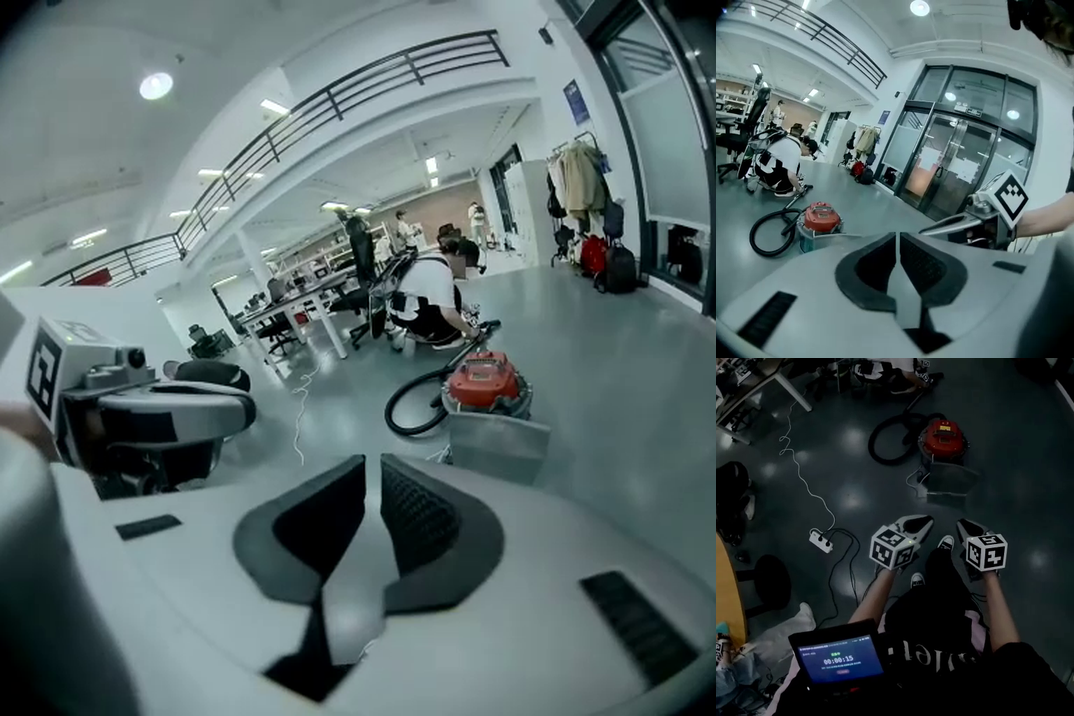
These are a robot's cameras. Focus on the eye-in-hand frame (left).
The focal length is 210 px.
Input: Please tell me the depth of the crouching person at pixel <426, 300> as seen from the camera.
(A) 91cm
(B) 37cm
(C) 142cm
(D) 58cm
Output: C
Input: How far back from the lens is pixel <385, 407>?
(A) 37cm
(B) 57cm
(C) 135cm
(D) 88cm
Output: C
Input: Check which of pixel <330, 417> and pixel <485, 178> is farther from the camera.
(A) pixel <330, 417>
(B) pixel <485, 178>
Output: B
Input: Of pixel <264, 281> and pixel <330, 363>, which sits deeper in the scene?
(A) pixel <330, 363>
(B) pixel <264, 281>
Output: B
